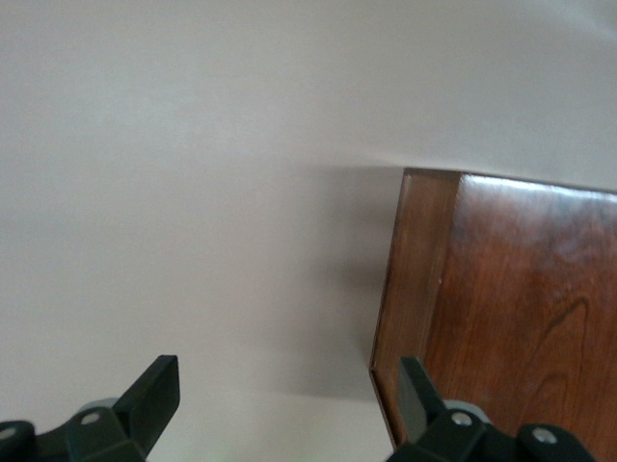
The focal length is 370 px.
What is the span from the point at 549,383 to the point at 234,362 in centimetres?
45.7

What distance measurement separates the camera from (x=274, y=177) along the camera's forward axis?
22.71 inches

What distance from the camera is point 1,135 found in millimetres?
556

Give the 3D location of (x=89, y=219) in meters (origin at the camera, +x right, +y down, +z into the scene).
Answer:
(-0.350, -0.024, 0.583)

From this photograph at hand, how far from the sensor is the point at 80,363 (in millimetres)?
628

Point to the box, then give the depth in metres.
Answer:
(511, 317), 0.397 metres

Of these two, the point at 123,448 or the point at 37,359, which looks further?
the point at 37,359

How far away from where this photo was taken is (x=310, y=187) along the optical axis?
58.1 cm

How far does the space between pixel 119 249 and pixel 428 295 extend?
47.5 centimetres

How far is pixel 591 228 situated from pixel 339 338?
39.1cm

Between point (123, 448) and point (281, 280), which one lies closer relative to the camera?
point (123, 448)

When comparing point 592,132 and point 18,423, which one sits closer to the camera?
point 18,423

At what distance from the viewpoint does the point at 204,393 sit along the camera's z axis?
645 mm

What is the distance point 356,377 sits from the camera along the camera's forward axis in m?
0.644

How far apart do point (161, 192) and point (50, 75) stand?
0.228m

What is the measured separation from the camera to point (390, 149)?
572 mm

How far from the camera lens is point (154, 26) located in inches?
20.96

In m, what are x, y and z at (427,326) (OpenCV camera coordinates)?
(0.126, 0.100, 0.406)
